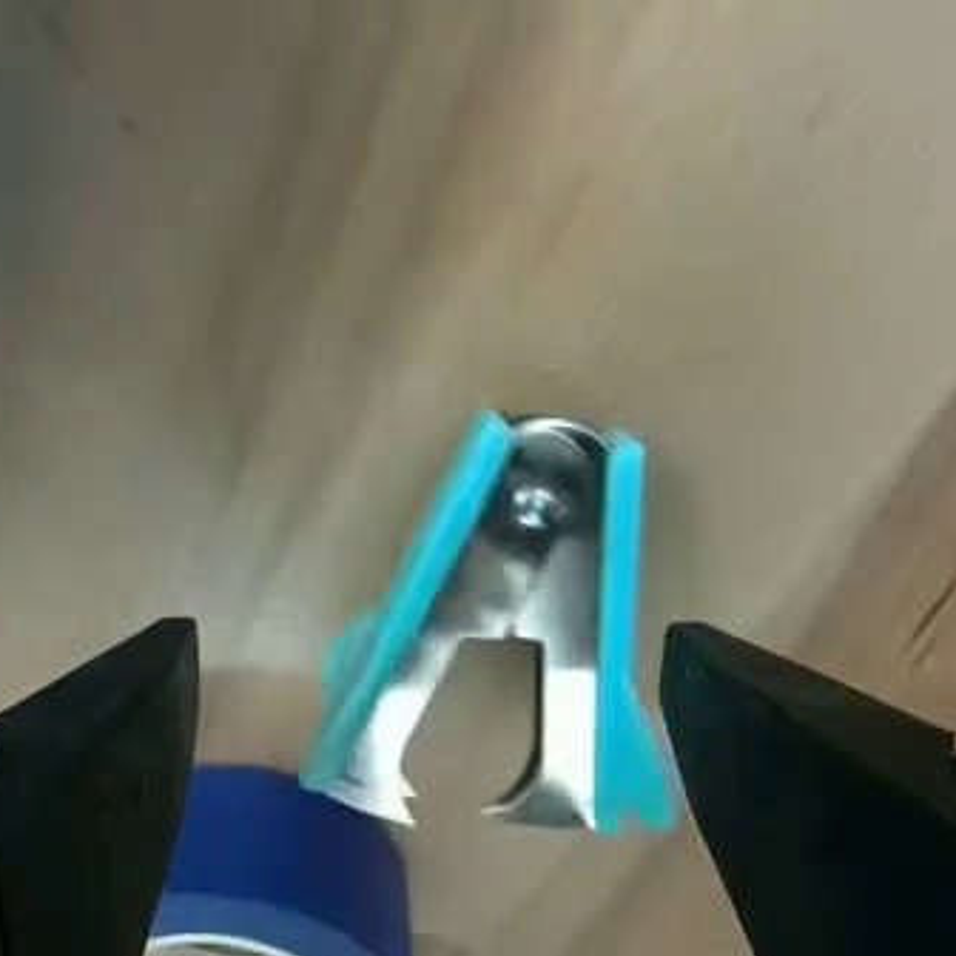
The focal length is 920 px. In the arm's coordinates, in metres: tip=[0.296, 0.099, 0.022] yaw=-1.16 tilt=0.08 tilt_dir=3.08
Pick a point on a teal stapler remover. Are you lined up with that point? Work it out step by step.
Teal stapler remover: pixel (564, 584)
Spot straight below the gripper: (430, 610)
Error right in the image ~ 0.018 m
Error up in the image ~ 0.005 m
Image right, in the arm's axes = (cos(yaw), sin(yaw)) = (cos(-1.16), sin(-1.16)) = (0.399, -0.917)
Image up, in the arm's axes = (-sin(yaw), cos(yaw)) = (0.917, 0.399)
Move = error right * image right + error up * image up = 0.018 * (0.399, -0.917) + 0.005 * (0.917, 0.399) = (0.012, -0.015) m
Goal = tip + move = (0.296, 0.099) + (0.012, -0.015) = (0.308, 0.084) m
Distance to move = sqrt(0.012**2 + (-0.015)**2) = 0.019 m
Lined up (within 0.02 m)? 0.019 < 0.02, so yes
